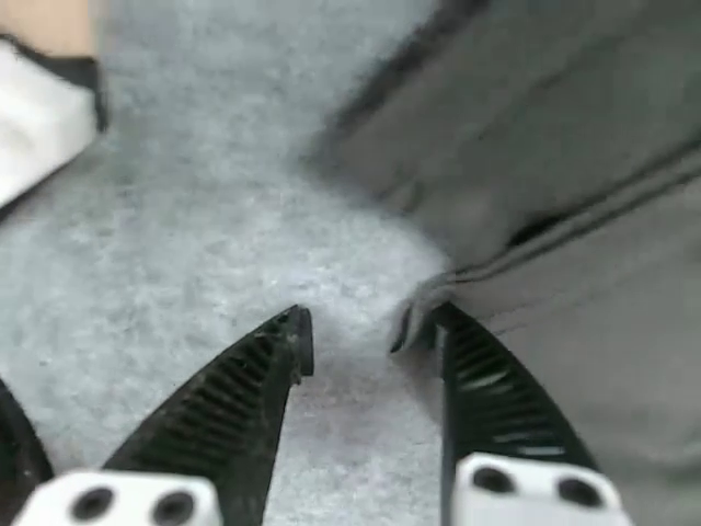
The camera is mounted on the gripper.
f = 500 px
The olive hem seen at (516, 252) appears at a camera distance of 10 cm.
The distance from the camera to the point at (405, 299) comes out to 11 cm.
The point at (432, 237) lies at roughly 10 cm from the camera.
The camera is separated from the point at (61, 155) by 9 cm.
